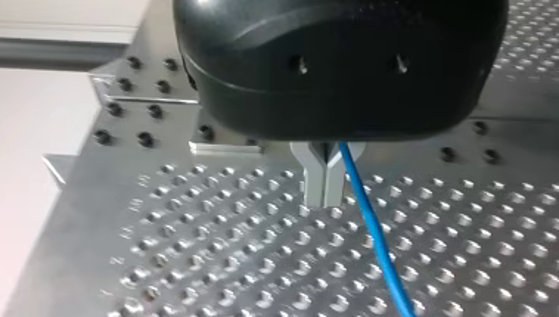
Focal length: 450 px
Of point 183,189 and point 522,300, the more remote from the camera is point 183,189.
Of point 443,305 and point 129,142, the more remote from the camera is point 129,142.
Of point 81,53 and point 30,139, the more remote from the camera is point 30,139.
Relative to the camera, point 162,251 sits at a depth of 25.7 cm.
